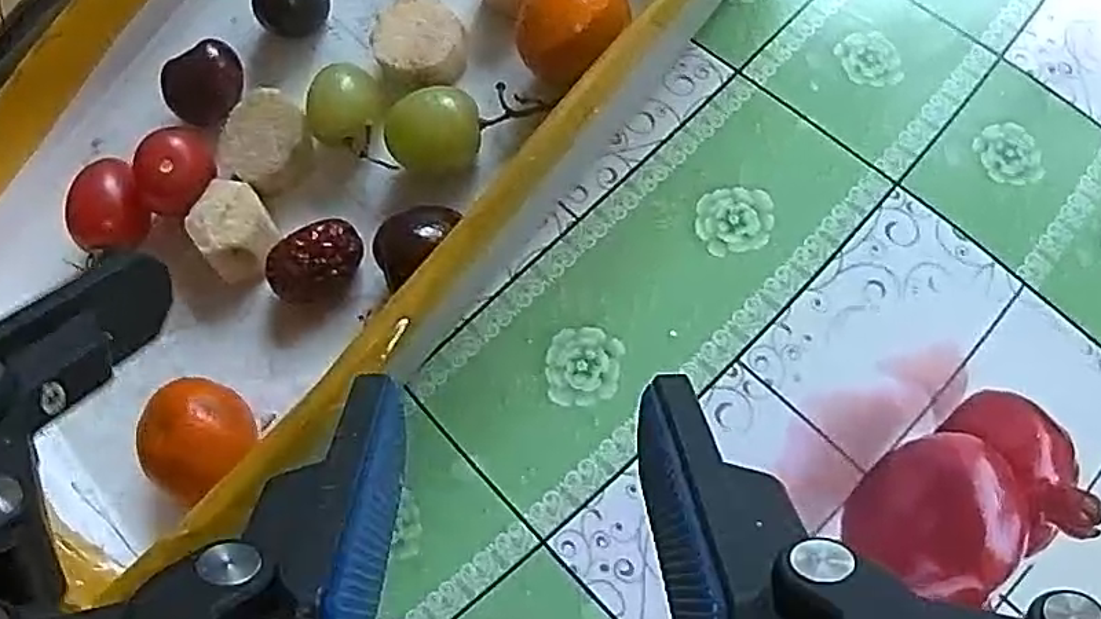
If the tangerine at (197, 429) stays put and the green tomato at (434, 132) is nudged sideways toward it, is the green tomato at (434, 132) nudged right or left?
left
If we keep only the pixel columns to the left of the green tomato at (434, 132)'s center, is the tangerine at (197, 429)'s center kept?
yes
